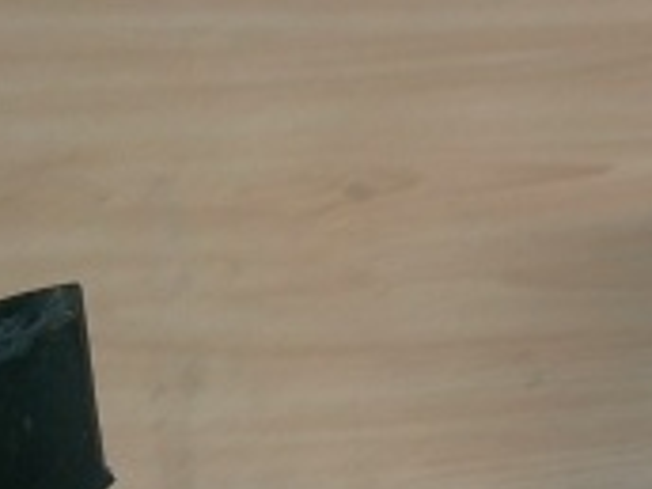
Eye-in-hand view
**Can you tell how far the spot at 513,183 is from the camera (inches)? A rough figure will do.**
11 in.

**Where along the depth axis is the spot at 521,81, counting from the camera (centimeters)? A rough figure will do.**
33 cm.

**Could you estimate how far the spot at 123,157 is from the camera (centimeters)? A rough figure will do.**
29 cm.

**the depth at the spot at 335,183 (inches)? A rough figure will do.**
11 in.

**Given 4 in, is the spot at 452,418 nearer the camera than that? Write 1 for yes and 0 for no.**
0

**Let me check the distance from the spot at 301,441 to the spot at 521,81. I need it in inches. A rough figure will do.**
8 in.

